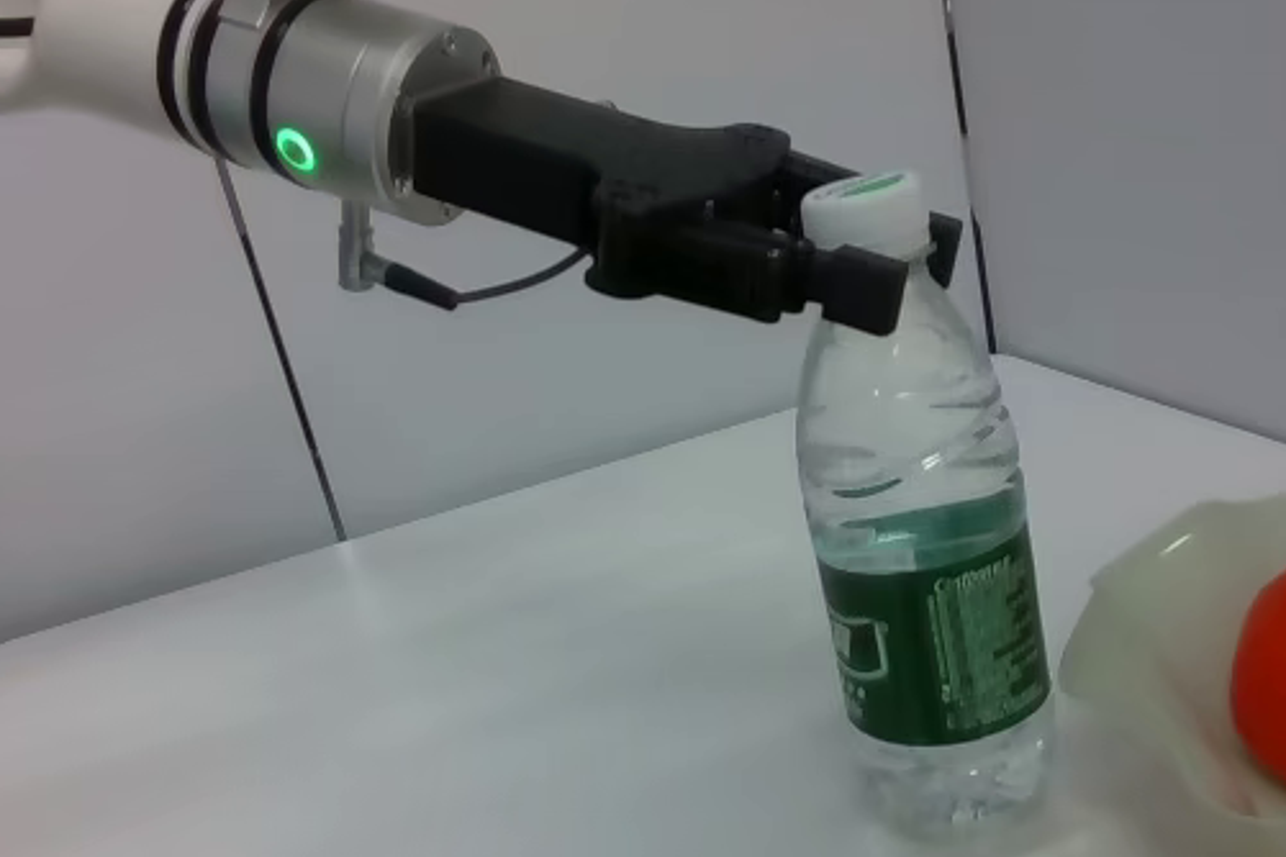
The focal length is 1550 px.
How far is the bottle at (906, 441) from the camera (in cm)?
42.3
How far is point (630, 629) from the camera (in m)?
0.646
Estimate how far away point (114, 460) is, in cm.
77.9
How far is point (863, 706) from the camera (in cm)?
43.6
